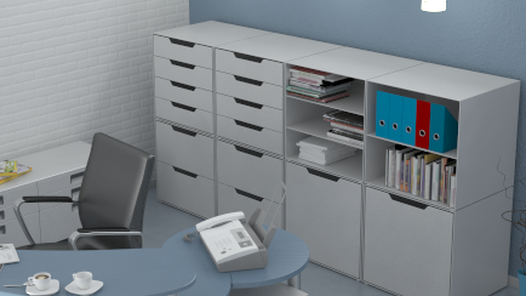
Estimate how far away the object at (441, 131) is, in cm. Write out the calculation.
Endpoints: (444, 105), (441, 153)
Physical span: about 23.8 cm
Span in pixels = sqrt((444 - 441)^2 + (153 - 105)^2) = 48 px
Focal length: about 1070 px
Distance = focal length * physical span / span in pixels = 1070 * 23.8 / 48 = 530.5 cm
